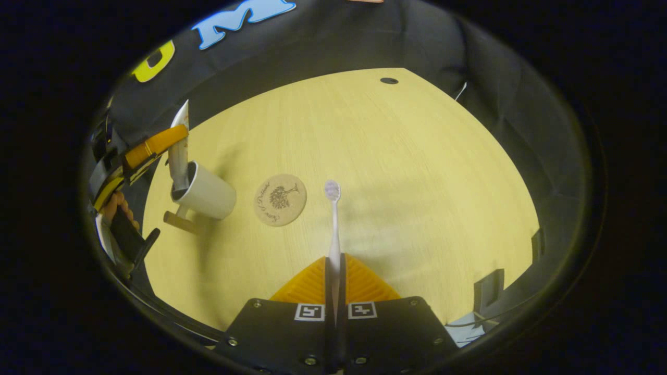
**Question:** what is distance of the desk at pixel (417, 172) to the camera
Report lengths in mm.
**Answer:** 240

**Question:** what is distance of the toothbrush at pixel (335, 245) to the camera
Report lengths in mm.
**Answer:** 152

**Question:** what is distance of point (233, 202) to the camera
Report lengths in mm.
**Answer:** 278

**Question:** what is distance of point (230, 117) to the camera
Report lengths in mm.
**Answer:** 432

